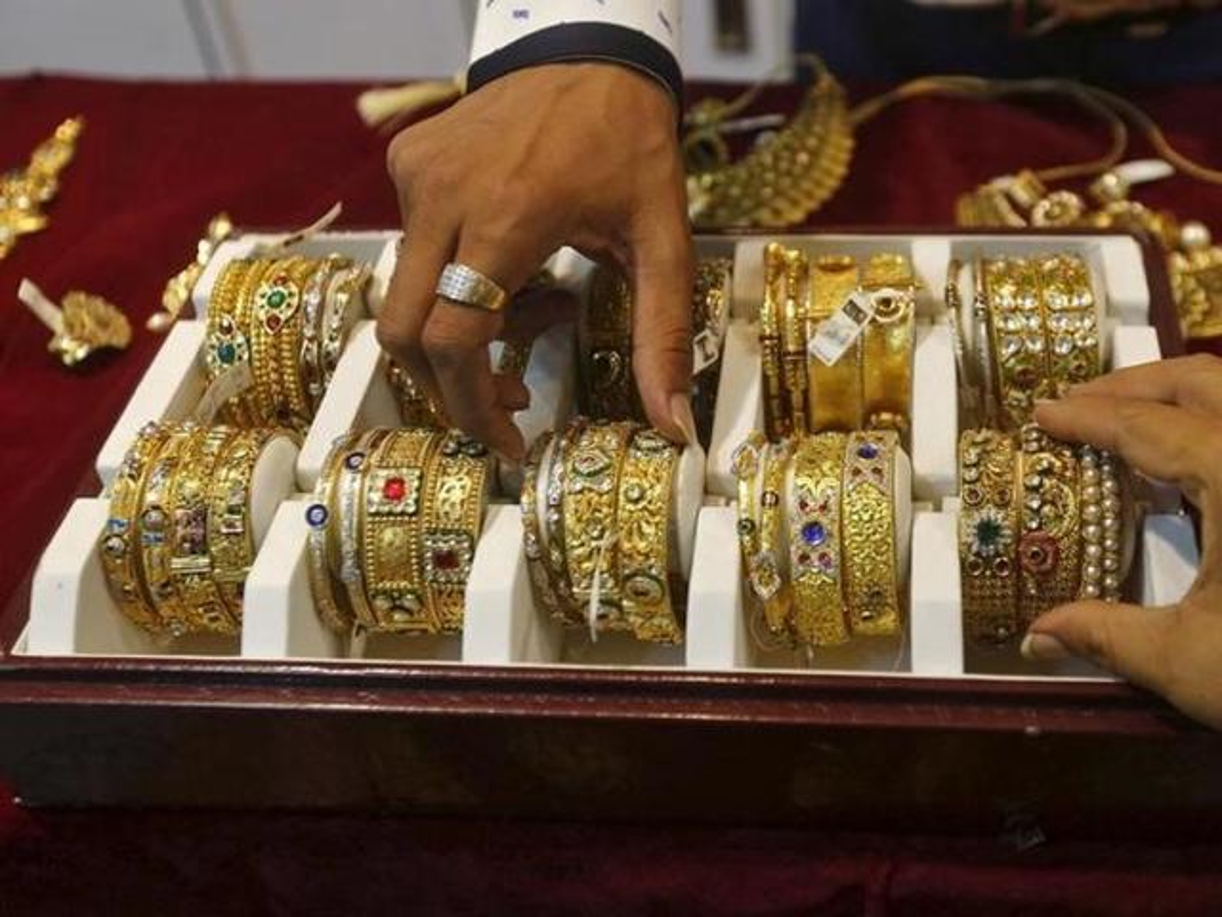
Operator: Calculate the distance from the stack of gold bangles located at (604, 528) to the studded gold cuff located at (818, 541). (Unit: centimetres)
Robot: Approx. 6.2 centimetres.
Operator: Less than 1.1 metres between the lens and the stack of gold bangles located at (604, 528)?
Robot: Yep.
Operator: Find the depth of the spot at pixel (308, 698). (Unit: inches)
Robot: Approx. 24.7 inches.
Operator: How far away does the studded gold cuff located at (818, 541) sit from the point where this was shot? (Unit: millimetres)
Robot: Approx. 648 millimetres.
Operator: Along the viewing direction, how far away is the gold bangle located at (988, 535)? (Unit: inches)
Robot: Approx. 25.6 inches.
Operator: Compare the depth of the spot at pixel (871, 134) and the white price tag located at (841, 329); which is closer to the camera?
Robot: The white price tag located at (841, 329).
